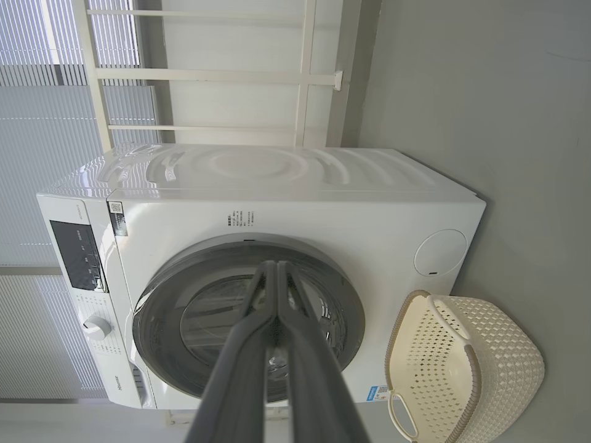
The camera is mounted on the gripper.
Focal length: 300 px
How far does the camera sit from the point at (273, 246)?
a. 0.483 meters
b. 0.315 meters
c. 0.134 meters
d. 0.205 meters
a.
how far away is the point at (309, 78) from the camera in this shot
a. 0.526 meters
b. 0.251 meters
c. 1.105 meters
d. 2.320 meters
c.
Estimate how far from the lens the point at (325, 291) is.
a. 0.187 meters
b. 0.541 meters
c. 0.318 meters
b.
what depth is the point at (570, 272) at
a. 0.695 meters
b. 0.436 meters
b.
